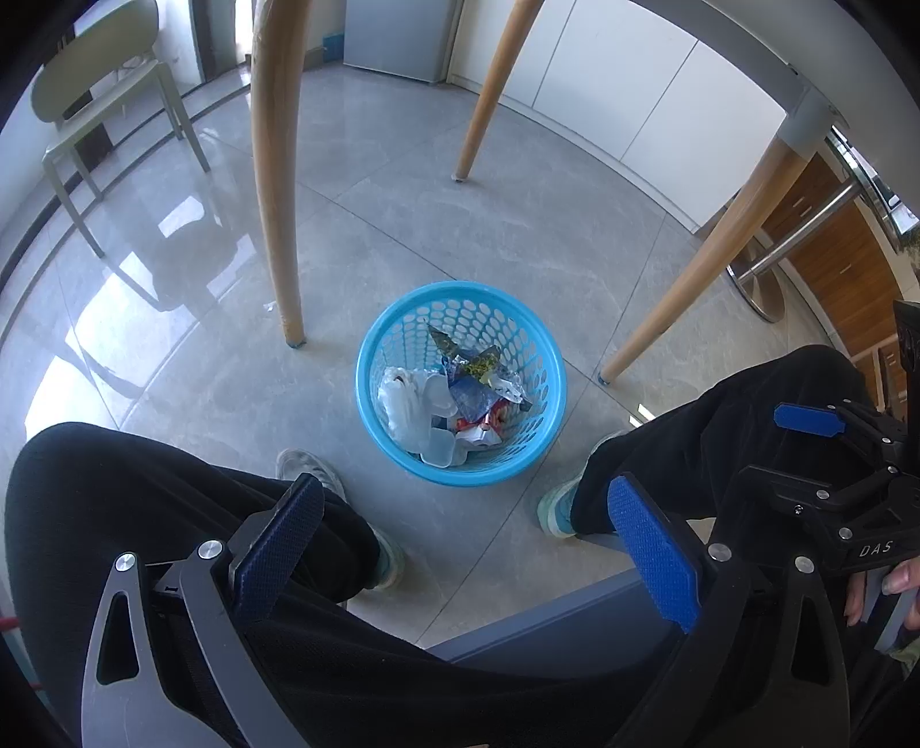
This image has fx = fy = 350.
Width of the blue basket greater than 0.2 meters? yes
